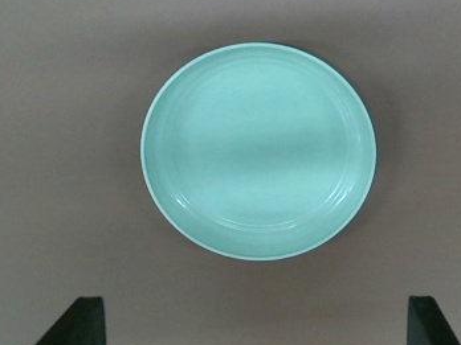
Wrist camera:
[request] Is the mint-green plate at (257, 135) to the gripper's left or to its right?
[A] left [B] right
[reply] [A] left
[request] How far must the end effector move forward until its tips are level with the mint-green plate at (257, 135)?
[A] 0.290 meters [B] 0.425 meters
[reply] [A] 0.290 meters
